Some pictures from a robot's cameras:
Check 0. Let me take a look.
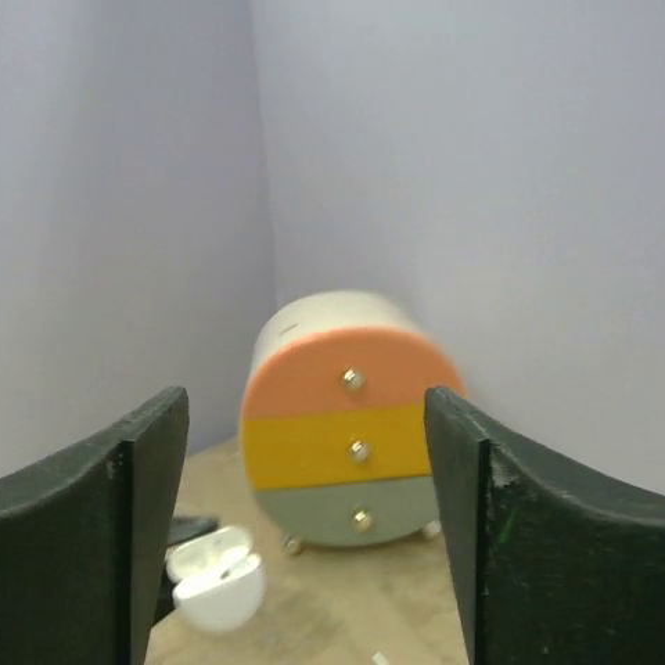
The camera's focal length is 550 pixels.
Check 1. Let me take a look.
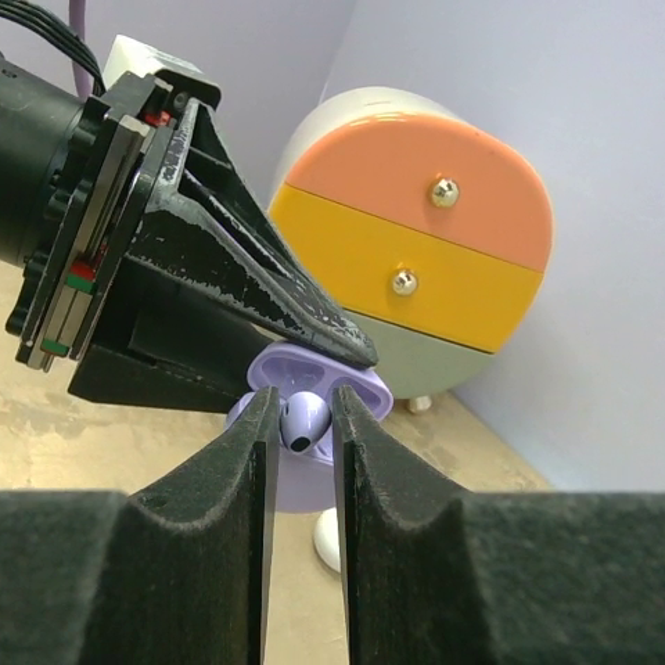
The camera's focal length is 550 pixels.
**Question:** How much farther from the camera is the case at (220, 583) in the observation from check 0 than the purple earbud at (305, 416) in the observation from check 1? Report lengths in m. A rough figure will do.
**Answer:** 0.15 meters

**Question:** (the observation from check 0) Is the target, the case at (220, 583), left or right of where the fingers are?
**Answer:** left

